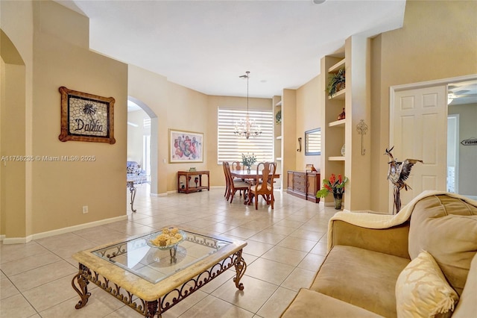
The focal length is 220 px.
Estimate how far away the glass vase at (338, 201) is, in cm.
469.9
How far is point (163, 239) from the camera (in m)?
1.737
